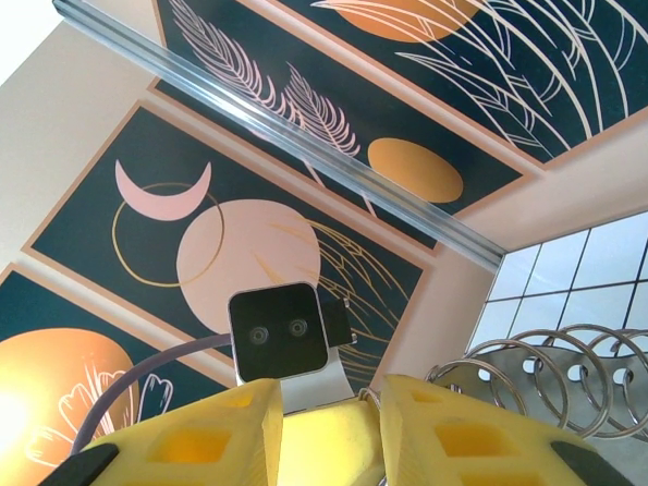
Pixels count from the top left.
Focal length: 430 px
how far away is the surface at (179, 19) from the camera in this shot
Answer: 0.676 meters
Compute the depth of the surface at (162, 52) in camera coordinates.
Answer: 0.778 meters
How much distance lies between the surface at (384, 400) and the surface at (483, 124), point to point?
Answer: 0.547 meters
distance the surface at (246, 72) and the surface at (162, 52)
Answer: 0.186 meters
